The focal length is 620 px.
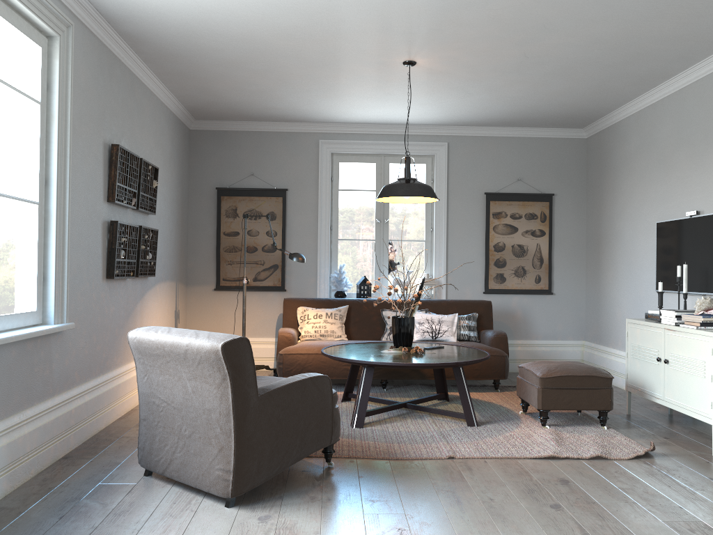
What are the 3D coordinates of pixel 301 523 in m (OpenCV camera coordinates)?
(-0.24, 1.13, 2.70)

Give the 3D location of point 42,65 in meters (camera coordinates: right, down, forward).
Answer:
(-1.76, -1.11, 3.45)

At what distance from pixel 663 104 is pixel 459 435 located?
346 centimetres

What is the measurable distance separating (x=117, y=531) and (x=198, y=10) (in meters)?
3.02

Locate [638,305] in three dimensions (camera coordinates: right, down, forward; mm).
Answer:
(2639, 393, 5785)

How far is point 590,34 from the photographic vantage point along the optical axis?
13.8ft

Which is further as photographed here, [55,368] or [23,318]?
[55,368]

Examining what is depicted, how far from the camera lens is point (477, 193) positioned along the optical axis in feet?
22.8

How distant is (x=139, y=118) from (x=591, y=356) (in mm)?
5126

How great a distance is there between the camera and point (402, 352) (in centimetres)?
470

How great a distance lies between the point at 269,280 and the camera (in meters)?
6.82

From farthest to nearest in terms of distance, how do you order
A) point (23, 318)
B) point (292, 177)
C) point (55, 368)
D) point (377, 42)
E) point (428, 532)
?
point (292, 177), point (377, 42), point (55, 368), point (23, 318), point (428, 532)

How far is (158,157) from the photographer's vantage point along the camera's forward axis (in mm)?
5630

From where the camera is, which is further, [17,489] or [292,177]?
[292,177]

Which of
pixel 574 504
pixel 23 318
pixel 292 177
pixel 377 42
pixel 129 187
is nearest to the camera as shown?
pixel 574 504

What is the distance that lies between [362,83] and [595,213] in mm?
3080

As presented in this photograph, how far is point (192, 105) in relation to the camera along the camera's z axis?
6.17 metres

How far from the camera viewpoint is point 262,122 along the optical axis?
22.3ft

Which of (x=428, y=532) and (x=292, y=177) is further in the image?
(x=292, y=177)

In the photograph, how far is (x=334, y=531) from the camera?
262 centimetres

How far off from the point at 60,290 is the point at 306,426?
1.66 metres

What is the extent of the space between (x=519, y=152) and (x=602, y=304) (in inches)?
75.0

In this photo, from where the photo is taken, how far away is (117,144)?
14.4ft
